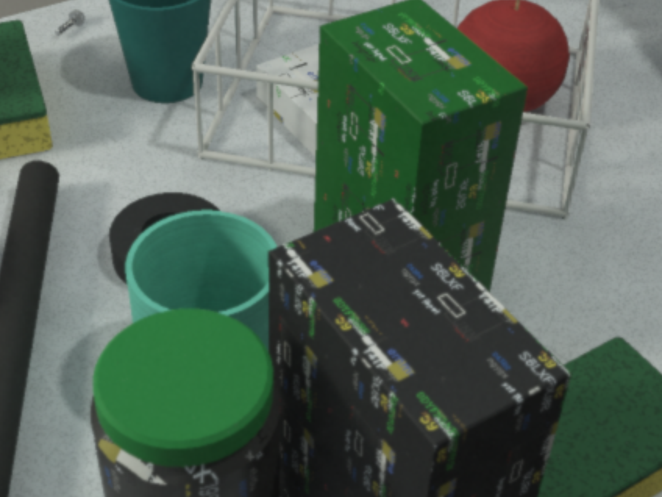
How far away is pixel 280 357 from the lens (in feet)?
1.542

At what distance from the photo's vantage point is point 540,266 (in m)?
0.663

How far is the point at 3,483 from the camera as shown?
52.0cm

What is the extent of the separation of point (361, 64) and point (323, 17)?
0.333 meters

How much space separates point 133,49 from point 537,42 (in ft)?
0.875

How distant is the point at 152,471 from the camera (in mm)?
405

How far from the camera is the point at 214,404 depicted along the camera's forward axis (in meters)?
0.406

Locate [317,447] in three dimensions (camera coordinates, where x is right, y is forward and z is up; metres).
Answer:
(-0.006, 0.471, -0.084)

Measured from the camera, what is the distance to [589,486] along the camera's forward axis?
0.515 m

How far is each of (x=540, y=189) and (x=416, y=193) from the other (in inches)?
8.37

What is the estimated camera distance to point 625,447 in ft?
1.745

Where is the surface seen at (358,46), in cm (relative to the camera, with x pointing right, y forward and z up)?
(1.3, 53.7, 9.8)

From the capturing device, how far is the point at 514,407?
0.388m

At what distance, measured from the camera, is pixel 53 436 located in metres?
0.563

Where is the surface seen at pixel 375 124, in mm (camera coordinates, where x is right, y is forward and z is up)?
(21, 534, 60)
